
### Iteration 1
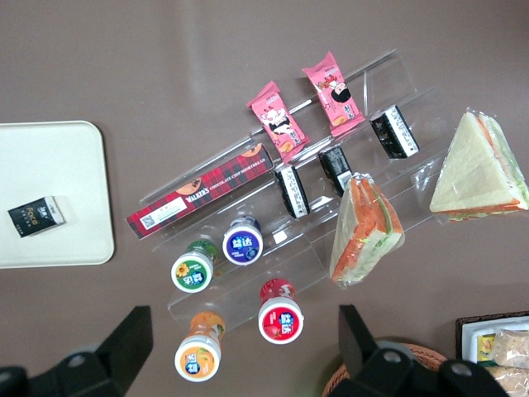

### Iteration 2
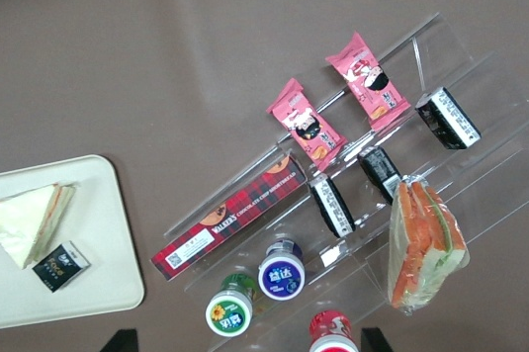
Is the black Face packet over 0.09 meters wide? no
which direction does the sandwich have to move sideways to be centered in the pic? right
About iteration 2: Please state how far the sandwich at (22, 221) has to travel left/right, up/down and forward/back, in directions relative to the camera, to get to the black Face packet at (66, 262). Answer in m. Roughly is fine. right 0.06 meters, down 0.07 meters and forward 0.01 meters
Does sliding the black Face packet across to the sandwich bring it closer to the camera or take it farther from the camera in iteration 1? closer
